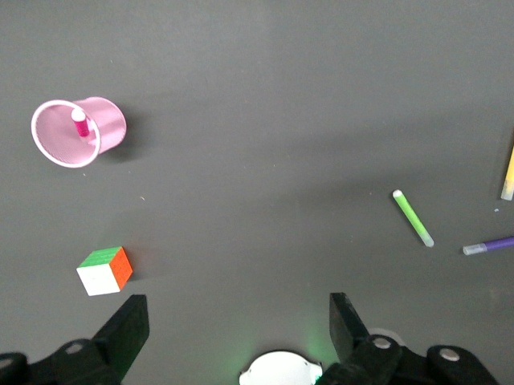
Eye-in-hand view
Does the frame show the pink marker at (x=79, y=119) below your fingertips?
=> nope
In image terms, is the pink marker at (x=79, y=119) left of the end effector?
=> yep
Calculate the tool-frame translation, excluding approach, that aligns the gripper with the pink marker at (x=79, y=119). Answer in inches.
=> 9 in left; 5 in up
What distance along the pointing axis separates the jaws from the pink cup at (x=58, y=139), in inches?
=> 12 in
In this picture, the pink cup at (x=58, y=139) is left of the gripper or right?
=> left
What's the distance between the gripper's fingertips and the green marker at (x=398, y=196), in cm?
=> 44 cm
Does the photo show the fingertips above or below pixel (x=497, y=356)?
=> above
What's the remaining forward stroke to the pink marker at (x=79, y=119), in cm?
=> 24 cm
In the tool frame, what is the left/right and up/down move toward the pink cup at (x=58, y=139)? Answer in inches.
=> 11 in left; 5 in up
